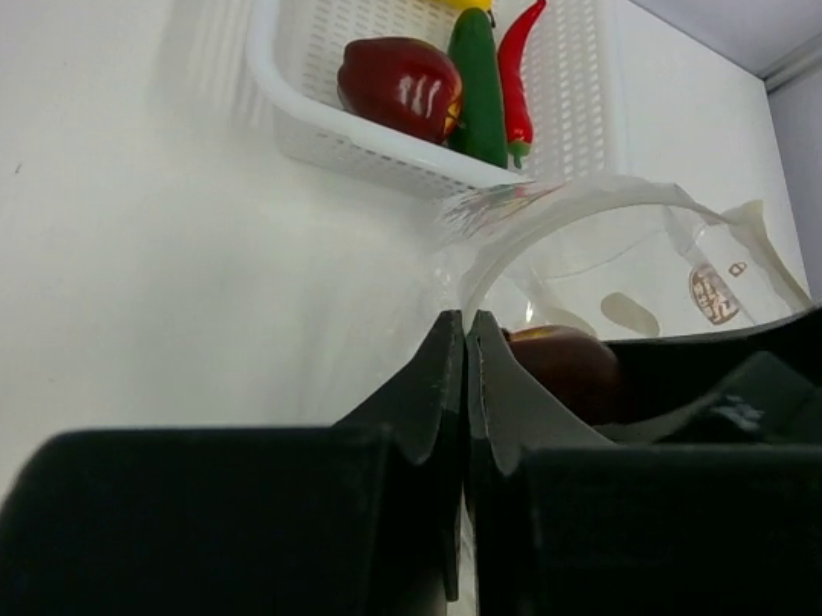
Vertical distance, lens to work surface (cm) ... 35.9
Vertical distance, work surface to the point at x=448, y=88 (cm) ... 7.5
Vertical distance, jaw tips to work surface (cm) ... 23.5
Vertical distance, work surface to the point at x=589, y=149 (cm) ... 8.0
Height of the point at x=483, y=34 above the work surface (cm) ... 4.9
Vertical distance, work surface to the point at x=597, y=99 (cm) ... 8.9
